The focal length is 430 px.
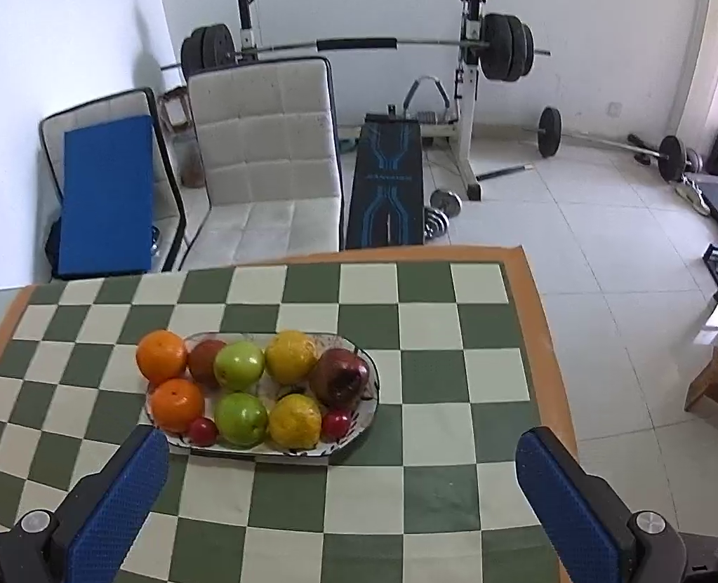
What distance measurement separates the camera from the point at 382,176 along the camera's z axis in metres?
1.769

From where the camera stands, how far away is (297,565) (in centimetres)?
36.5

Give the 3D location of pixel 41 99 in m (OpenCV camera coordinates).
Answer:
(-0.987, -0.617, 0.987)

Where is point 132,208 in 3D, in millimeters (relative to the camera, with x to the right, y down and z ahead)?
(-609, -229, 1040)

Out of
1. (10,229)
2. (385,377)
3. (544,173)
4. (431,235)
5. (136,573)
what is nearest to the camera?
(136,573)

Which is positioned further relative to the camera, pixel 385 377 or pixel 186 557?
pixel 385 377

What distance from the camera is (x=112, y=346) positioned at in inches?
21.69

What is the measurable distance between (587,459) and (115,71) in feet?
7.303

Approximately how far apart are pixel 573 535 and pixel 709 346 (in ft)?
6.240

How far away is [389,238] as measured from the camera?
160.2 centimetres

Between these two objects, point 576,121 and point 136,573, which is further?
point 576,121

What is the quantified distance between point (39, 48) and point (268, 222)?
98.2 cm

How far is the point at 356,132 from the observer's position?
7.326 feet

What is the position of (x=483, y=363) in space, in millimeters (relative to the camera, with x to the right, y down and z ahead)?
(156, 89, 519)

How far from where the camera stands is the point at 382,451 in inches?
17.66

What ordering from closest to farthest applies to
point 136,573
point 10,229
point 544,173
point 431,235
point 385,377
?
1. point 136,573
2. point 385,377
3. point 10,229
4. point 431,235
5. point 544,173

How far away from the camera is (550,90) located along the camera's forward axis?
83.64 inches

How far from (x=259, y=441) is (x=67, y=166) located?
42.23 inches

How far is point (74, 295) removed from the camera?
0.625 meters

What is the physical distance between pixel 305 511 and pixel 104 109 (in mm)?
1180

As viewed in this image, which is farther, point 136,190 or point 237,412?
point 136,190

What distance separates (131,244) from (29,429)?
0.687 metres

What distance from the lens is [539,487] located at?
0.309 feet
